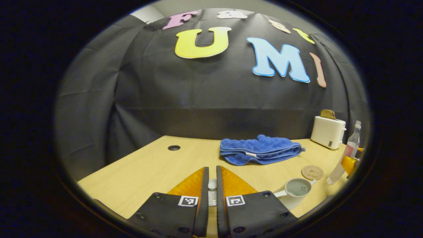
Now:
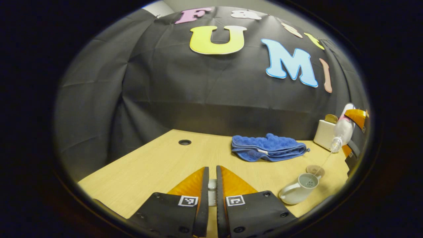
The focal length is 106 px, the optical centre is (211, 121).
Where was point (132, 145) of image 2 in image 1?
[127, 152]
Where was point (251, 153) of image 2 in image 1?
[239, 157]
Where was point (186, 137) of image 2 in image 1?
[176, 143]
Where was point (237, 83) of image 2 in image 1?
[223, 85]
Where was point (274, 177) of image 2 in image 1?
[263, 181]
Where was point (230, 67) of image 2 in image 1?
[216, 70]
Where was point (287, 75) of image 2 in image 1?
[275, 72]
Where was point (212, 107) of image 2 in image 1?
[200, 112]
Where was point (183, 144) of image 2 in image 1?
[173, 150]
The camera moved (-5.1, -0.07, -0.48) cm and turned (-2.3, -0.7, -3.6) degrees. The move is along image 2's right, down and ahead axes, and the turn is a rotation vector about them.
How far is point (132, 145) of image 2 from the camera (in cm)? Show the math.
In image 1: (127, 152)
Lens distortion: too large to triangulate
Depth: about 54.5 cm
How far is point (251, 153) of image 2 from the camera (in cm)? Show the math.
In image 1: (239, 157)
Lens distortion: too large to triangulate
Depth: about 34.8 cm
